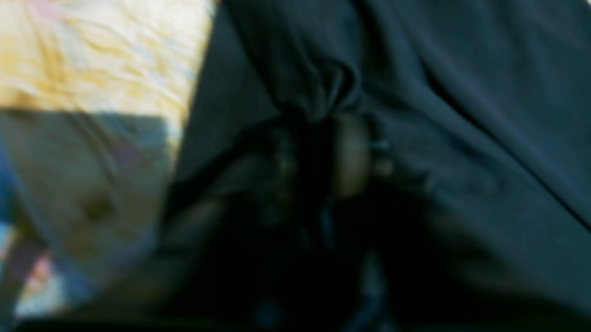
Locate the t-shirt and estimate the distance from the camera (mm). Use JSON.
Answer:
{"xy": [472, 116], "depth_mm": 141}

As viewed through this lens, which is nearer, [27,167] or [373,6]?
[27,167]

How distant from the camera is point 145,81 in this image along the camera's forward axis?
10.3 cm

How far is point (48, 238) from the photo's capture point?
0.096 meters

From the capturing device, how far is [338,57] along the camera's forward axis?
11.2 cm

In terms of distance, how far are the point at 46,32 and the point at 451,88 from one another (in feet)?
0.490

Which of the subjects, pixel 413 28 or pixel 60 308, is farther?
pixel 413 28

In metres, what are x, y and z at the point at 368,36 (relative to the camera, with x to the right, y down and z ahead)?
(0.030, -0.053, 0.122)

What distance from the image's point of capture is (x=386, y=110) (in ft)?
0.420

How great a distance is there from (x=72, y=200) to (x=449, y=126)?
0.142 m

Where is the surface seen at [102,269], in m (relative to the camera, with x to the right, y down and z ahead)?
(-0.057, 0.031, 0.100)

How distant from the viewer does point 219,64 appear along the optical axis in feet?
0.337

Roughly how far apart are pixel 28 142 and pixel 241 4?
0.074 metres

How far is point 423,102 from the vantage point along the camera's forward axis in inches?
5.07

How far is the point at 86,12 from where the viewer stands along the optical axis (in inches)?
3.84

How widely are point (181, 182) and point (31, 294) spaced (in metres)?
0.049

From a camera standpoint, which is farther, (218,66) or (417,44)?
(417,44)

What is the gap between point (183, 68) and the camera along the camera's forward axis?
10.7 centimetres
